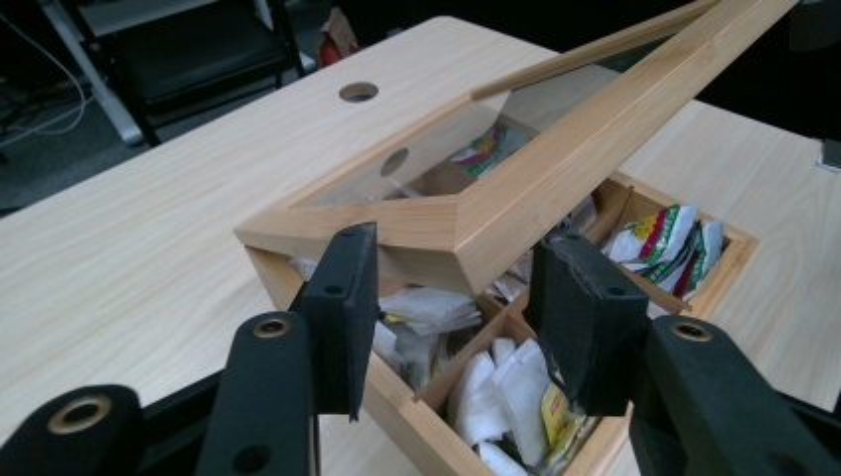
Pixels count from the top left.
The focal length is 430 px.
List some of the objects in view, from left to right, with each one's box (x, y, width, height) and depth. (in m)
1. black chair: [60, 0, 245, 147], 1.083 m
2. white tea bag packet: [373, 321, 32, 54], 0.228 m
3. white tea bag packet: [448, 351, 62, 95], 0.212 m
4. white tea bag packet: [492, 339, 57, 127], 0.204 m
5. white tea bag packet: [492, 337, 24, 30], 0.232 m
6. yellow packet: [541, 385, 36, 75], 0.216 m

